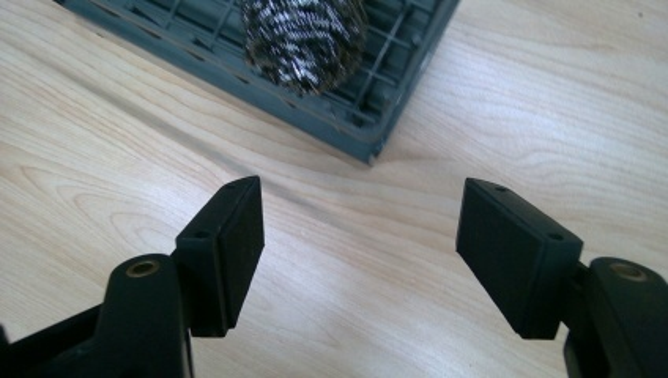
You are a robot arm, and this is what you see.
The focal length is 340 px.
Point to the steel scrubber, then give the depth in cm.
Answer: (304, 37), 13.6 centimetres
